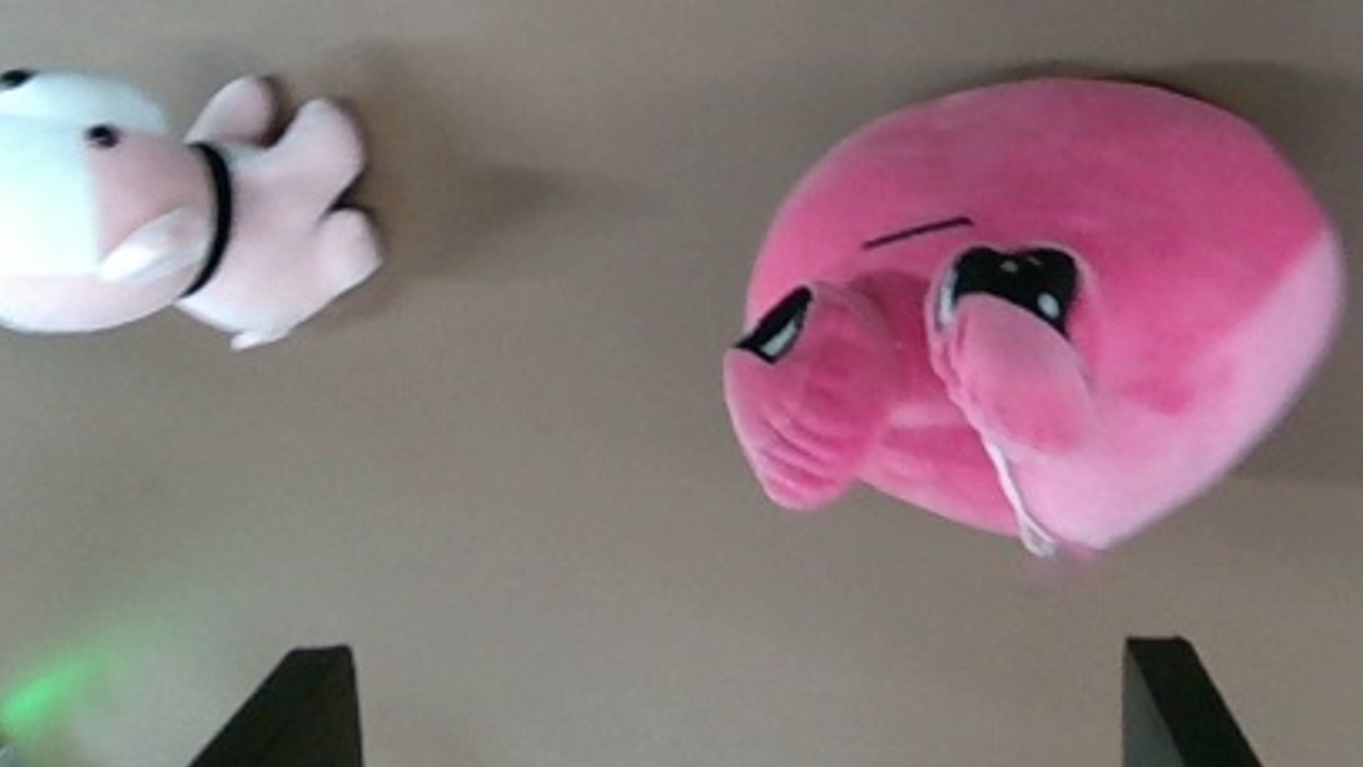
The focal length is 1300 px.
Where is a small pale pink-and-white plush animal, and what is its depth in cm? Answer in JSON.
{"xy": [118, 202], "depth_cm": 52.3}
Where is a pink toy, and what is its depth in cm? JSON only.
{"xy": [1036, 309], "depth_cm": 30.9}
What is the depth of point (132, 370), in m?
0.791
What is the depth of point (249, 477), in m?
0.771
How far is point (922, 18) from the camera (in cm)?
48.2
